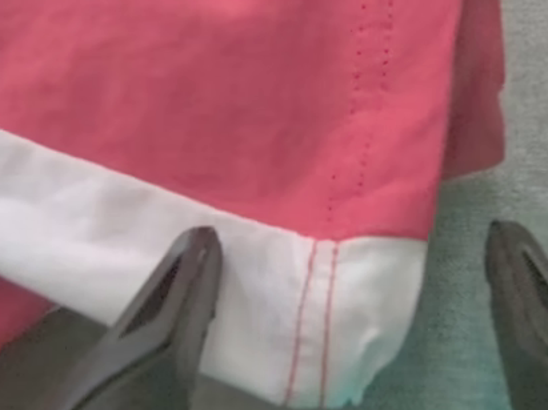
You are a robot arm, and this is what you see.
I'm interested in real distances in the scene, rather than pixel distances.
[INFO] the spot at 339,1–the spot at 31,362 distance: 9.1 cm
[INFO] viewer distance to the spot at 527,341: 8.3 cm
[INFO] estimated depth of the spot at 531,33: 17.7 cm
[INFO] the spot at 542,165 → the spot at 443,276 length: 3.8 cm
